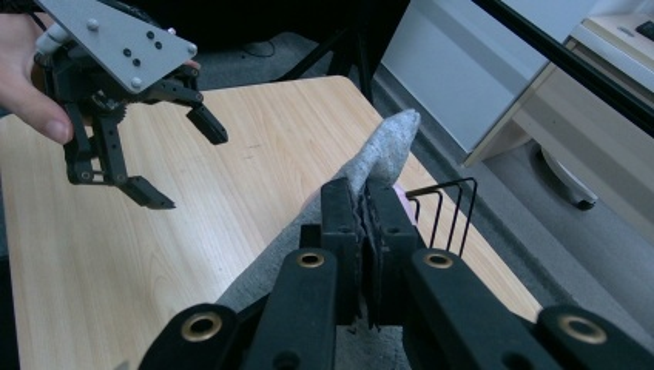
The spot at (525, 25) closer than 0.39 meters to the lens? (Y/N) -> N
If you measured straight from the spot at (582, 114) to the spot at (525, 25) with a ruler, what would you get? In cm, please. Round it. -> 46 centimeters
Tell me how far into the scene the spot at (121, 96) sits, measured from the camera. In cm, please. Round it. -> 24 centimeters
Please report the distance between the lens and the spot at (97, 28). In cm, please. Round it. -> 19 centimeters
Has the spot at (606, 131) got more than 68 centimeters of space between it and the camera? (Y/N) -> Y
